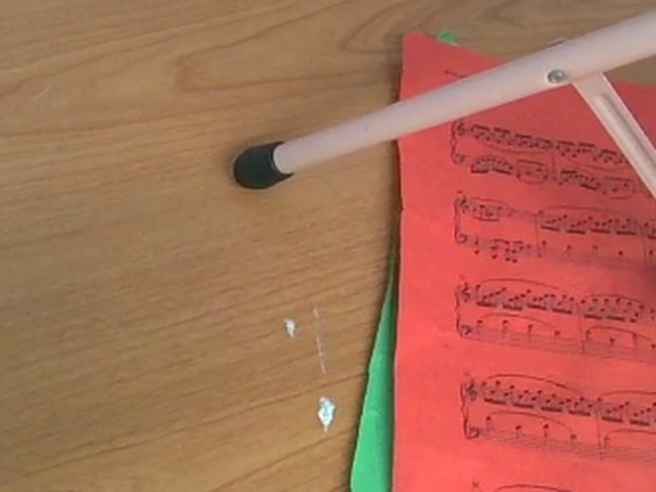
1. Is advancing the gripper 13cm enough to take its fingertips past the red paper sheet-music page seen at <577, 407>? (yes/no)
no
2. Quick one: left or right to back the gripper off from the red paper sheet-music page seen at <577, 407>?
left
